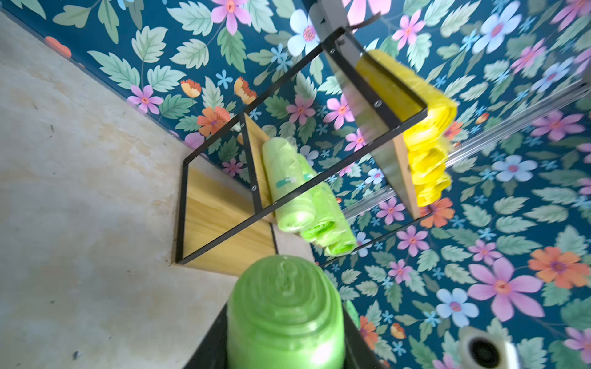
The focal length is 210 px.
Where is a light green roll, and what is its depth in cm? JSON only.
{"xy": [286, 326], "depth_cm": 6.5}
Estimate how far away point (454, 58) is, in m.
0.488
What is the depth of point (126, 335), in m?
0.229
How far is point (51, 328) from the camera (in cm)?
18.8
